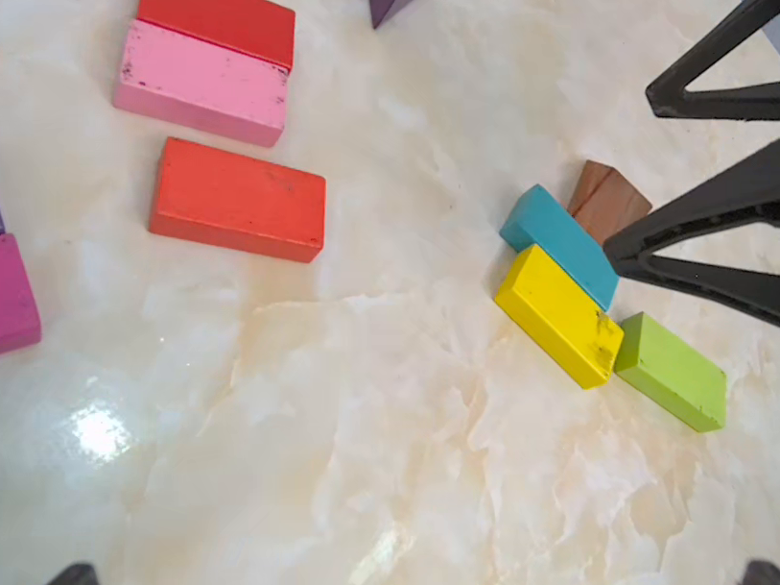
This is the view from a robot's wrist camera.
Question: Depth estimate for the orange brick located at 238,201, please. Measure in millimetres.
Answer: 228

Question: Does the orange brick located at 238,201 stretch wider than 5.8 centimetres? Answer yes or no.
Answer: no

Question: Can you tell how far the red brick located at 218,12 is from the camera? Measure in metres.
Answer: 0.256

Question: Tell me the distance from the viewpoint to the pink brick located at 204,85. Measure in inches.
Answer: 9.5

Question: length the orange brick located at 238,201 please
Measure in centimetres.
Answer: 5.9

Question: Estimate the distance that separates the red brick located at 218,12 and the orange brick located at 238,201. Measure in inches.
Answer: 3.1

